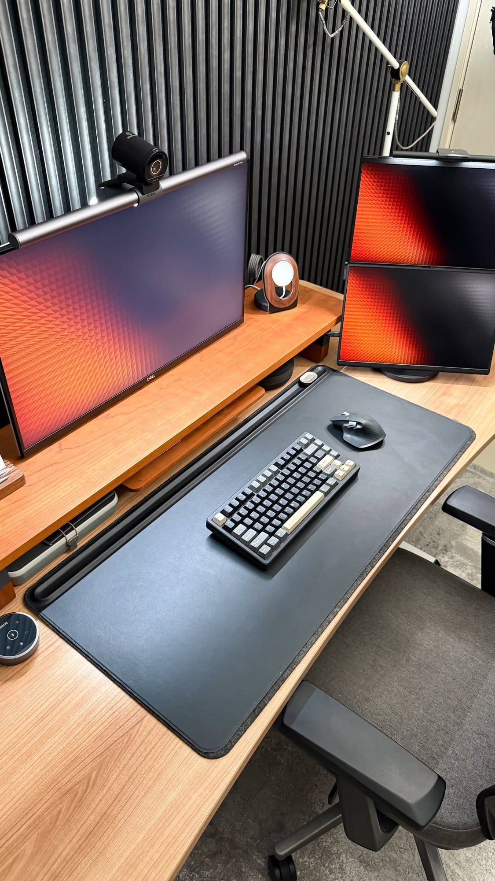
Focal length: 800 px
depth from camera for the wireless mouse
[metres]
1.65
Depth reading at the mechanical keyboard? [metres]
1.47
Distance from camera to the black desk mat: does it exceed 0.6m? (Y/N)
Y
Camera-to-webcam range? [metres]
1.34
